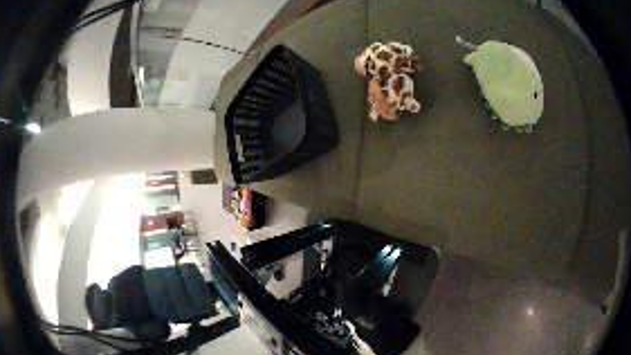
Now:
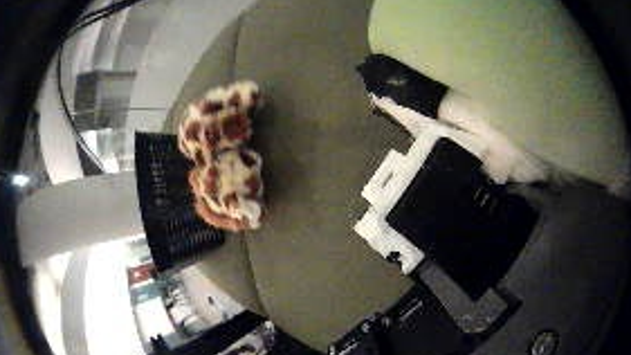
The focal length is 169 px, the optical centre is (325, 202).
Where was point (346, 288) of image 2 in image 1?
[447, 165]
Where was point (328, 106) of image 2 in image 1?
[448, 73]
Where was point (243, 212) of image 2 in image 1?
[414, 102]
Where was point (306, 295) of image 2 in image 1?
[414, 175]
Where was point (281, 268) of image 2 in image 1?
[398, 157]
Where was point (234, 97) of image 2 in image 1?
[404, 50]
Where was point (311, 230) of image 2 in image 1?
[430, 129]
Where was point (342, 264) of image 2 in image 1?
[447, 148]
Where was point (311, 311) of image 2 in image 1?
[413, 189]
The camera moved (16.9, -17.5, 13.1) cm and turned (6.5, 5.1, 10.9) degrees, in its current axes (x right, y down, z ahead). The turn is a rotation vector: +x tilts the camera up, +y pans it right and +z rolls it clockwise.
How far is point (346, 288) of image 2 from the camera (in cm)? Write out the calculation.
Match in image 1: (447, 165)
Lens distortion: too large to triangulate
Depth by eye ≈ 17.4 cm
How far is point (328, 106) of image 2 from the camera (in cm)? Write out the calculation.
Match in image 1: (448, 73)
Lens distortion: too large to triangulate
Depth by eye ≈ 15.1 cm
